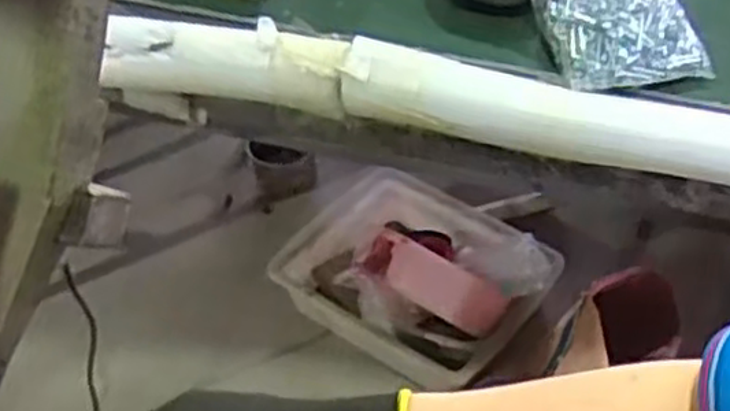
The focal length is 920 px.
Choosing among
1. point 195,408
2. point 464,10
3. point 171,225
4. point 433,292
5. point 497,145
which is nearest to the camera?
point 195,408

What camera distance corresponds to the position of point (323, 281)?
1.919m

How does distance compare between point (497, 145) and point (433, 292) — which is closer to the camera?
point (497, 145)

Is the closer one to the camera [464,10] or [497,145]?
[497,145]

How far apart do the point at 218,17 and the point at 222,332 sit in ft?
3.118

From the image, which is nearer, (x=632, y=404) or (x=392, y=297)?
(x=632, y=404)

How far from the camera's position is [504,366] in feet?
5.685

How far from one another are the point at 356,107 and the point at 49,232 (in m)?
0.675

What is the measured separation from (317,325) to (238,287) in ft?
0.592

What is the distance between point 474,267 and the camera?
69.64 inches

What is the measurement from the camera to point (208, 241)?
6.657 feet

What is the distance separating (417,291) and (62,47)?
4.723 ft

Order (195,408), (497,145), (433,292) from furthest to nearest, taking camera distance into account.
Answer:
(433,292) > (497,145) > (195,408)

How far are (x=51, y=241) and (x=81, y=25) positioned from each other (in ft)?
0.242

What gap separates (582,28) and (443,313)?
0.865 metres

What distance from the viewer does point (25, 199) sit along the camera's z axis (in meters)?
0.322

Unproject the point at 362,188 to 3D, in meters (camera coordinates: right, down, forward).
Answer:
(0.002, -0.038, 2.143)

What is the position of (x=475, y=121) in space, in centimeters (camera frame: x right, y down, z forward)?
(11.5, -8.5, 93.1)

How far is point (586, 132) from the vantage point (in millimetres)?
892

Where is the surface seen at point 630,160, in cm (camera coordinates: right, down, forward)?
(26.8, -4.5, 89.6)

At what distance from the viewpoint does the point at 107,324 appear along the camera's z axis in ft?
5.953

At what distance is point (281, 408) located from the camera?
46.1 centimetres

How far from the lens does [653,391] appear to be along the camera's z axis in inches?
16.10
